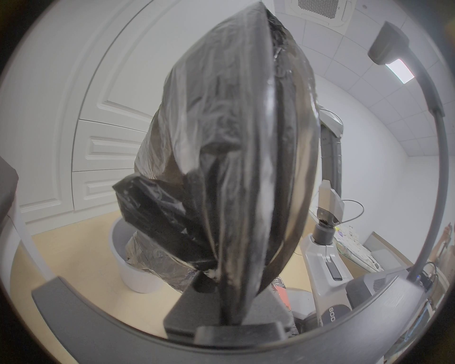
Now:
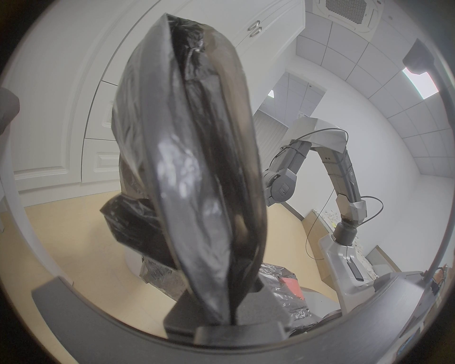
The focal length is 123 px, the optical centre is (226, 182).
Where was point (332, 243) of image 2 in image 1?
[310, 244]
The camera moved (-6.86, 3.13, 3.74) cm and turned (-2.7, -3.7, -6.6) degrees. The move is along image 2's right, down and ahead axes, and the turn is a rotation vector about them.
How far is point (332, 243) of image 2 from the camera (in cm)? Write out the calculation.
In image 1: (310, 244)
Lens distortion: too large to triangulate
Depth by eye ≈ 33.0 cm
